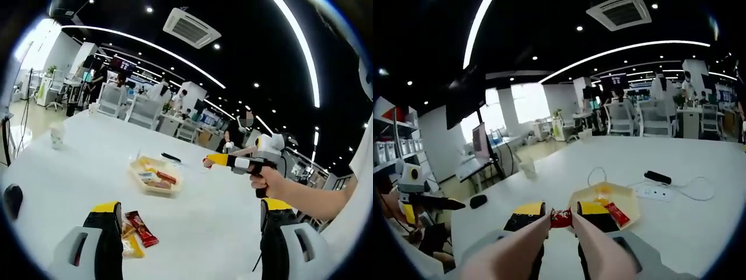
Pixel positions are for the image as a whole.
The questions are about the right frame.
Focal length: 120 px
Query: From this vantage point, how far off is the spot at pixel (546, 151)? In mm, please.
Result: 3449 mm.
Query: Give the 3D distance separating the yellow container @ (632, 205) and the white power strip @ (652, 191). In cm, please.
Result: 11 cm.
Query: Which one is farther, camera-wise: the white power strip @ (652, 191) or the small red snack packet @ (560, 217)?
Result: The white power strip.
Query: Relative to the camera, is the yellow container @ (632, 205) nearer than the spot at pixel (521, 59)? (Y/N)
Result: Y.
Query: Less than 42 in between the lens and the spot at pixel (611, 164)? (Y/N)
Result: Y.
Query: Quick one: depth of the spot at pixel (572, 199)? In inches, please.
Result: 14 in.
